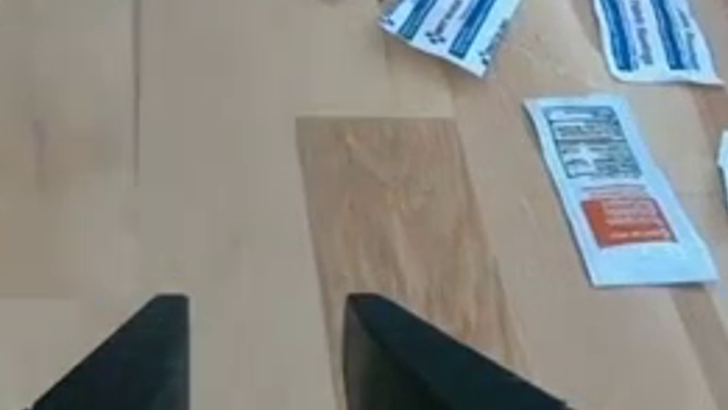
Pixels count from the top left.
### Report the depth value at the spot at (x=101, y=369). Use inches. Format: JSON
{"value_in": 3.1}

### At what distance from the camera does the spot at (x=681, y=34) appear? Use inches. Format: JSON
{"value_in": 12.0}

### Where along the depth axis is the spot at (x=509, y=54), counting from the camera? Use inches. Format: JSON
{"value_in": 11.2}

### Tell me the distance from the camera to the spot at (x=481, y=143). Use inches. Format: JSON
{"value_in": 10.3}

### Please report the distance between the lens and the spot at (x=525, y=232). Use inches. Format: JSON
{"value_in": 9.7}

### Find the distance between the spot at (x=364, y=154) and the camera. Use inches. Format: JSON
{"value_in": 9.8}

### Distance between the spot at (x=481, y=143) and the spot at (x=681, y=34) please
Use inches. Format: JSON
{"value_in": 3.4}

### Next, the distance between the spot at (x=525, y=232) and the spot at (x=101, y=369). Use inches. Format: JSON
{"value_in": 7.0}

